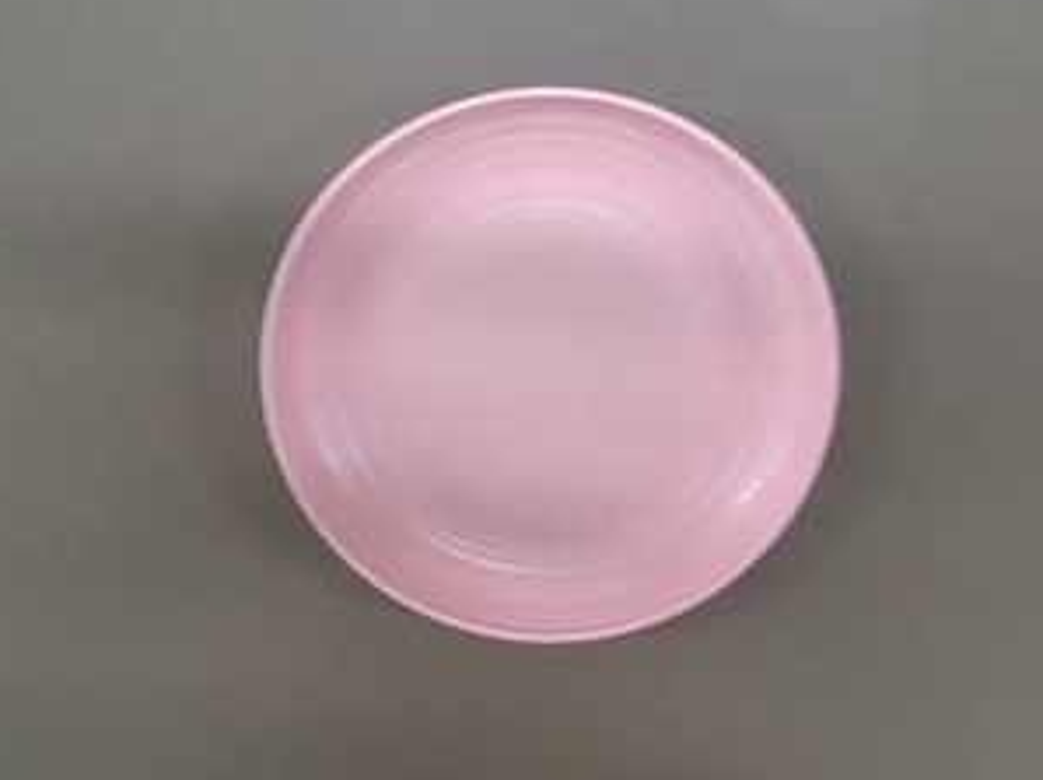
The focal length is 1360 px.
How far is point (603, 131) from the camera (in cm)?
45.7
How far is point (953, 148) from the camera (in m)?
0.469
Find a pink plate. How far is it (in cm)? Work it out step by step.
Location: (551, 320)
Opposite edges: (264, 363), (838, 363)
Size in pixels = 838 - 264 = 574 px
Actual size ≈ 19.7 cm
Distance = focal length · actual size / size in pixels = 1360 · 19.7 / 574 = 46.7 cm
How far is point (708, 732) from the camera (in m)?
0.529
